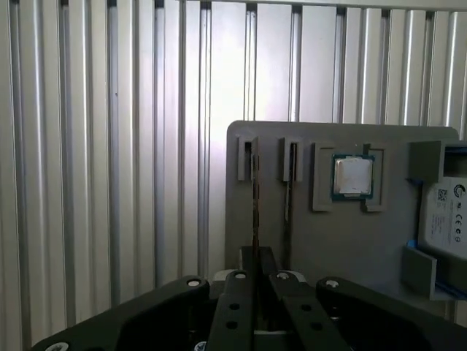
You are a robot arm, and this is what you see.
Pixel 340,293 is 6.1 inches above the table.
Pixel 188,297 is 6.1 inches above the table.
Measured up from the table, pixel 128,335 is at 6.8 inches.
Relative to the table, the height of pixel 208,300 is 5.9 inches.
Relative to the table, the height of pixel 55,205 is 0.0 inches.
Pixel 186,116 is 0.0 inches above the table.
